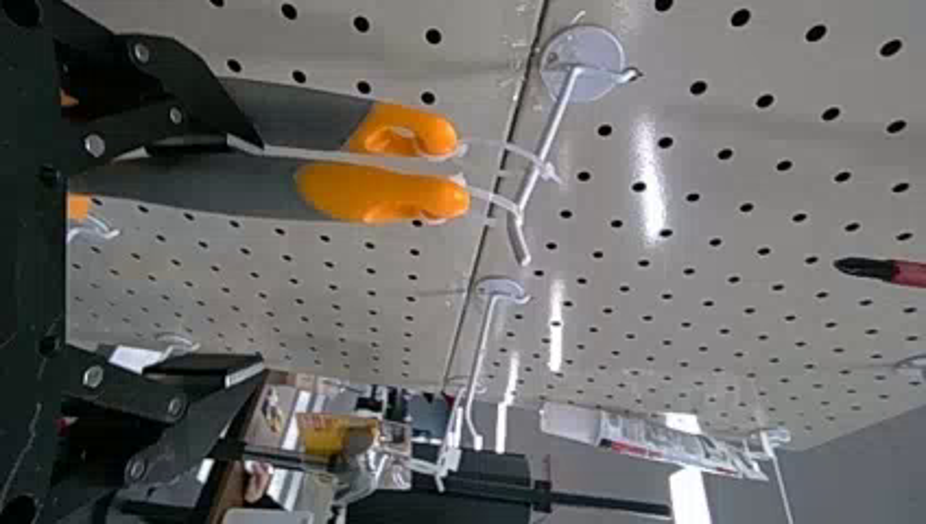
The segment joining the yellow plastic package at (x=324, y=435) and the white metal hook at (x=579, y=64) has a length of 334 mm.
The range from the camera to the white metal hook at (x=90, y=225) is 310 mm.
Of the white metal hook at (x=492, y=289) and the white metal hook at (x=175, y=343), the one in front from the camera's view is the white metal hook at (x=492, y=289).
